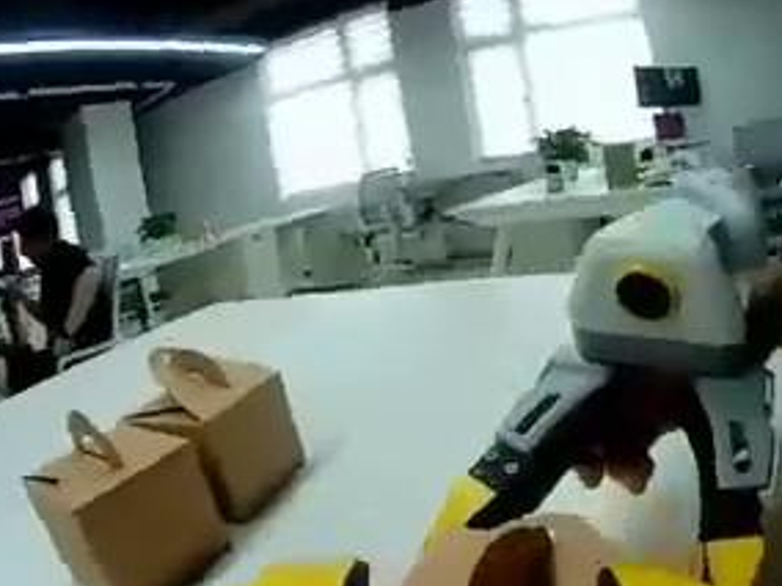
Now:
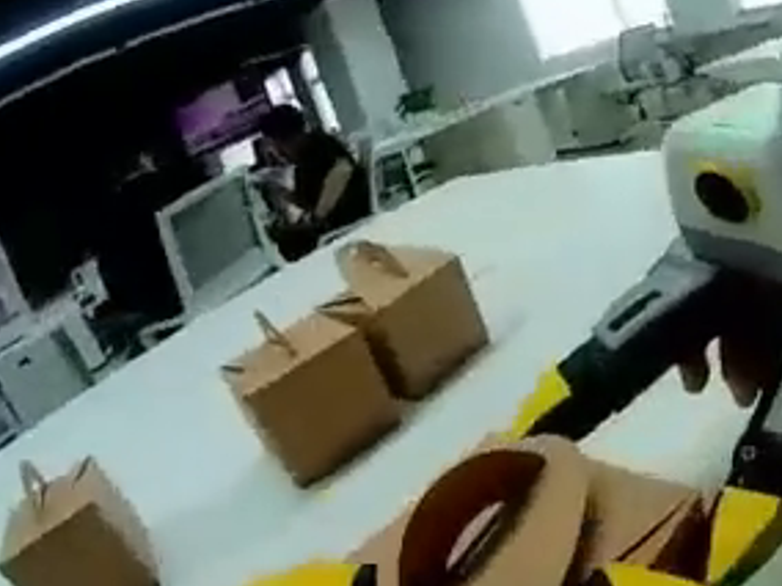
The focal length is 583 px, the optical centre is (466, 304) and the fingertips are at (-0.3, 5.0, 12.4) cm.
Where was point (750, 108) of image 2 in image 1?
[667, 218]
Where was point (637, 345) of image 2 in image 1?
[546, 445]
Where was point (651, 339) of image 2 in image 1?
[557, 439]
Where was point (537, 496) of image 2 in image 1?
[552, 570]
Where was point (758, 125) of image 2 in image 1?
[682, 230]
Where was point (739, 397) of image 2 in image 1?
[629, 487]
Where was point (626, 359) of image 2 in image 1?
[535, 459]
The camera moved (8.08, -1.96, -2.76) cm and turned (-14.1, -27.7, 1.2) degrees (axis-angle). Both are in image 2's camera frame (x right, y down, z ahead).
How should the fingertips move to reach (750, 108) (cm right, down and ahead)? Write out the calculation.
Match in image 1: (667, 218)
Lens distortion: large, but it has little effect on this depth
Without the rotation = (667, 218) rotated by (14.1, 27.7, -1.2) degrees = (1127, -20)
Shift in x = 1127 - 750 = 377 px
Pixels from centre = 1127 - 466 = 661 px
Depth = (focal length * move right - pixels from centre * move ahead) / shift = (583 * 8.08 - 661 * (-2.76)) / 377 = (4710.64 - (-1824.36)) / 377 = 6535 / 377 = 17.3 cm
Right of the camera ~ 9.6 cm
Down from the camera ~ -6.7 cm
Offset = (right, down, depth) - fingertips = (9.6, -6.7, 17.3) - (-0.3, 5.0, 12.4) = (9.9, -11.7, 4.9) cm
If I closed now, would that point be between the fingertips? no
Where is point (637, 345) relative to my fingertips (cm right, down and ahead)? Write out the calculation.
Match in image 1: (546, 445)
Lens distortion: small
Without the rotation = (546, 445) rotated by (14.1, 27.7, -1.2) degrees = (877, 305)
Shift in x = 877 - 637 = 240 px
Pixels from centre = 877 - 466 = 411 px
Depth = (focal length * move right - pixels from centre * move ahead) / shift = (583 * 8.08 - 411 * (-2.76)) / 240 = (4710.64 - (-1134.36)) / 240 = 5845 / 240 = 24.4 cm
Right of the camera ~ 7.3 cm
Down from the camera ~ 1.7 cm
Offset = (right, down, depth) - fingertips = (7.3, 1.7, 24.4) - (-0.3, 5.0, 12.4) = (7.6, -3.3, 12.0) cm
If I closed now, would that point be between the fingertips? no
